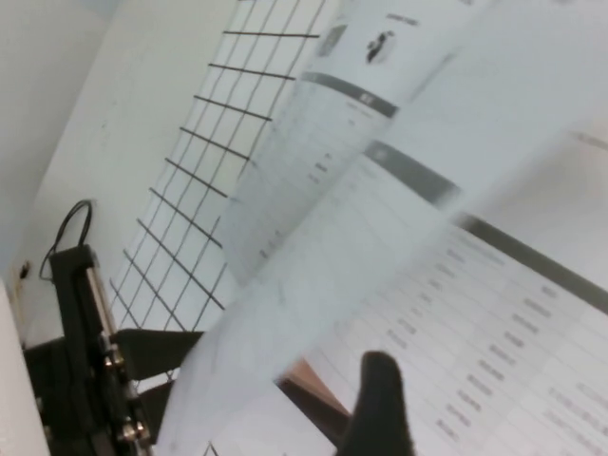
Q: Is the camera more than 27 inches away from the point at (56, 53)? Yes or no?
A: Yes.
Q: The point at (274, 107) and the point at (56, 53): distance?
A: 25.7 inches or so.
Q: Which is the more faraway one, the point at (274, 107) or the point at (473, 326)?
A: The point at (274, 107) is deeper.
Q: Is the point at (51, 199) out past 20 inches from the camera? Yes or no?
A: Yes.
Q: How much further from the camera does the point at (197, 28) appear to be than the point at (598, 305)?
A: My estimate is 20.8 inches.
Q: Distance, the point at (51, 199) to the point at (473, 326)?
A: Around 36.4 inches.
